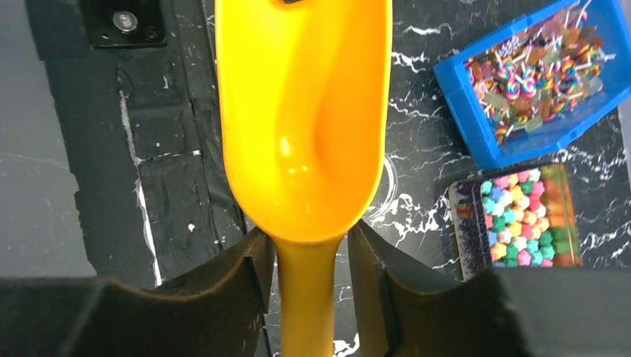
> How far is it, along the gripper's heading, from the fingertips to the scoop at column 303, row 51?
0.034 m.
